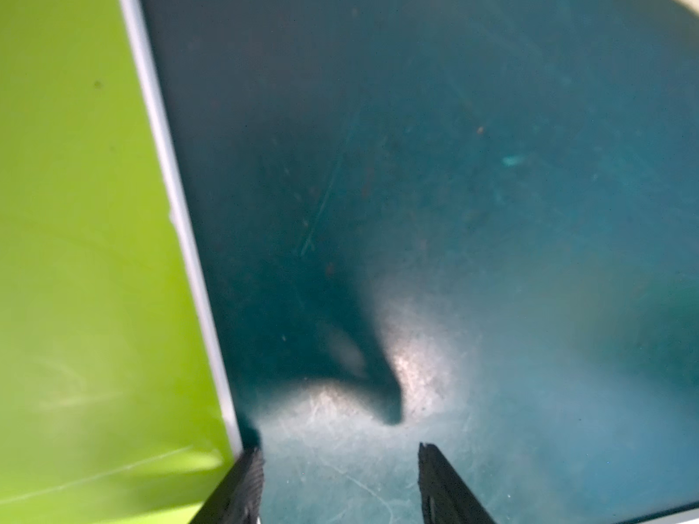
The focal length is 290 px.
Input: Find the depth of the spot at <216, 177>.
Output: 6.8 centimeters
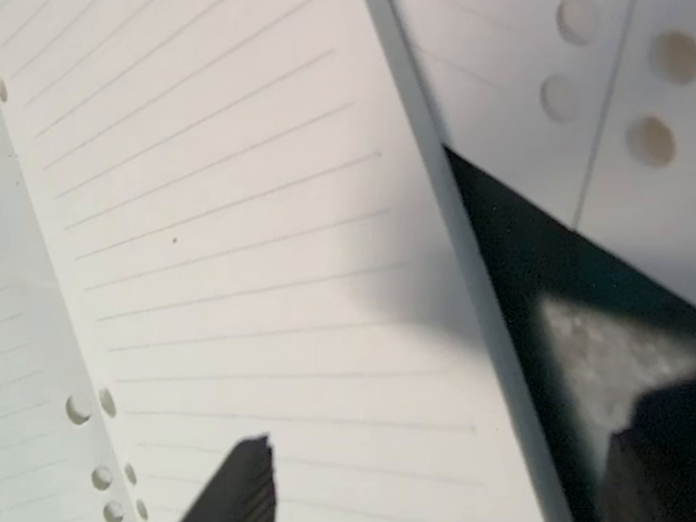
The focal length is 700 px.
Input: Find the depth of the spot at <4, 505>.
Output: 23.6 centimeters
